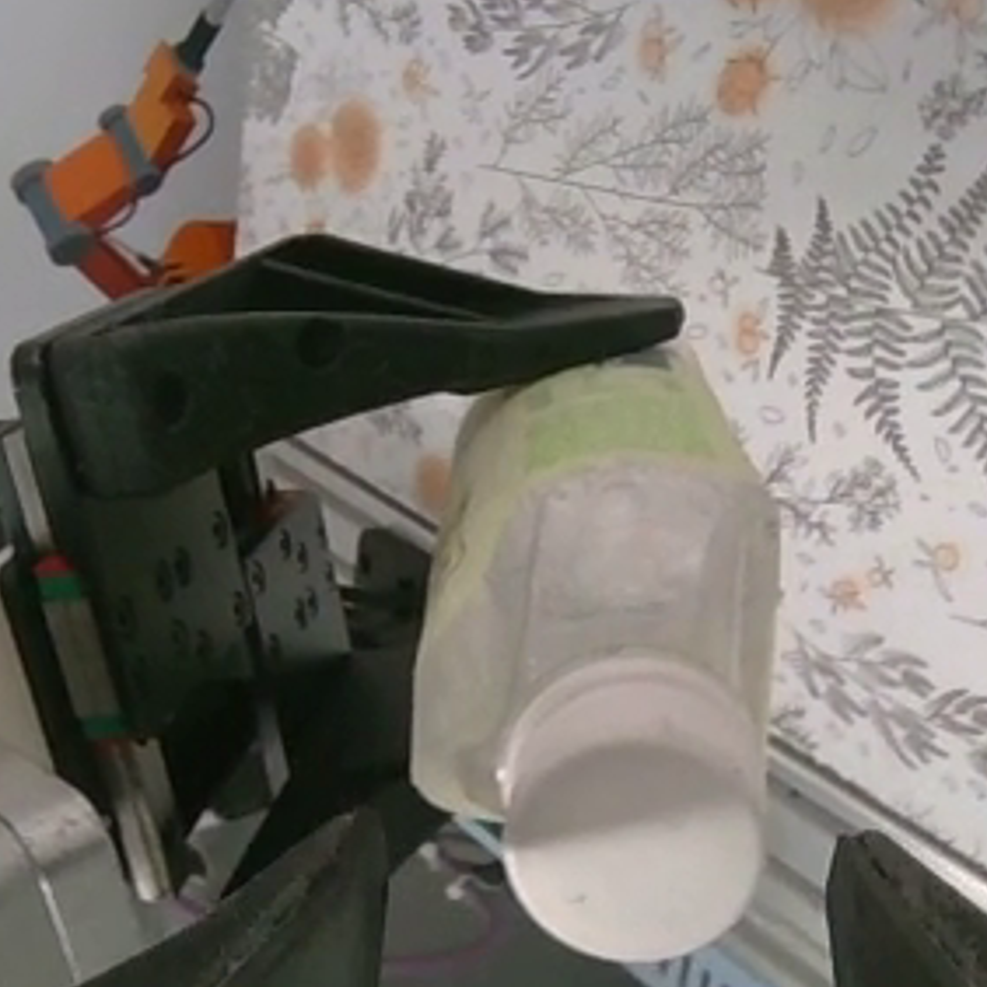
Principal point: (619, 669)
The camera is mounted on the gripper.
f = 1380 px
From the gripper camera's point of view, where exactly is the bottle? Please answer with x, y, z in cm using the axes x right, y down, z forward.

-0.2, -0.8, 17.3

